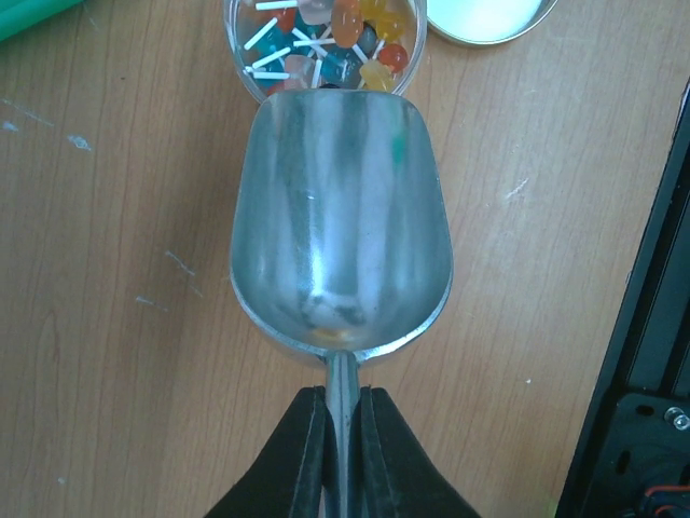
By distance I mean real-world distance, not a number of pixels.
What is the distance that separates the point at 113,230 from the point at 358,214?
18.4cm

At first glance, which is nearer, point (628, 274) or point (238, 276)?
point (238, 276)

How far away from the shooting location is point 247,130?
23.1 centimetres

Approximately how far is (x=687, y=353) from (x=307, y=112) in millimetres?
268

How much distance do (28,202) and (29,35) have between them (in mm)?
89

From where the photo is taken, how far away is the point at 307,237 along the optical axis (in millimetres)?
109

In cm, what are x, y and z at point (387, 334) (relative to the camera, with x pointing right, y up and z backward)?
(1.1, -1.8, -10.2)

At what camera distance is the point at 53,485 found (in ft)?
0.852

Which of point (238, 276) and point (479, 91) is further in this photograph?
point (479, 91)

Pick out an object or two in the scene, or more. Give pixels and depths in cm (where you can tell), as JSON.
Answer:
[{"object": "small clear jar", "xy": [323, 43]}, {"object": "metal scoop", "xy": [340, 227], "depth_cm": 11.0}]

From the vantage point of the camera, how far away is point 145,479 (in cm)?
25.9

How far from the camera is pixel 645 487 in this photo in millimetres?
256

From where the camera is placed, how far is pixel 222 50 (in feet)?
0.738

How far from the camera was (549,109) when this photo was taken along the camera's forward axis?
0.230 m

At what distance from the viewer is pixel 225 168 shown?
0.234m

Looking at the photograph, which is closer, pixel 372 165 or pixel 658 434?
pixel 372 165

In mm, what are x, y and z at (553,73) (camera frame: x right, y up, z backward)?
(116, 102, -227)

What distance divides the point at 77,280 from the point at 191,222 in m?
0.076
